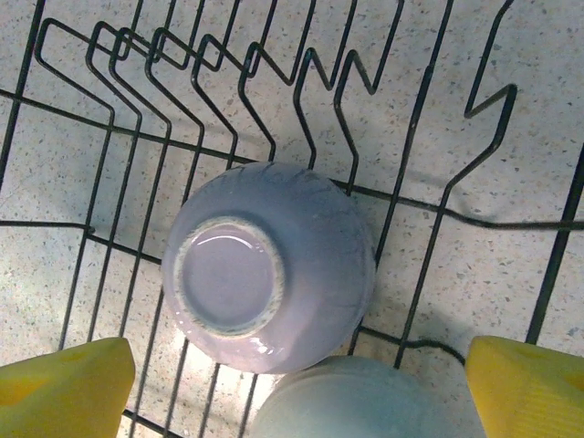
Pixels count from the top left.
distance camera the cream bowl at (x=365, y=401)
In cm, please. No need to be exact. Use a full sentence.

The distance from the camera to the cream bowl at (x=365, y=401) is 15 cm.

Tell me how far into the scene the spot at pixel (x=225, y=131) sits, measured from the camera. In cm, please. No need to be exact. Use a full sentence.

From the lens, the spot at pixel (x=225, y=131) is about 25 cm away.

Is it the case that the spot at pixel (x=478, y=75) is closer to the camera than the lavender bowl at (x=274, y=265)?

no

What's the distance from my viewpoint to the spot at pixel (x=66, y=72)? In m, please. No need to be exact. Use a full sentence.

From the lens, the spot at pixel (x=66, y=72) is about 0.30 m away.

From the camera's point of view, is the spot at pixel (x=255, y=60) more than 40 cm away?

no

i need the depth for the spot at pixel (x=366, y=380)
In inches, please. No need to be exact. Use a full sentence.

The distance from the camera to the spot at pixel (x=366, y=380) is 6 in.

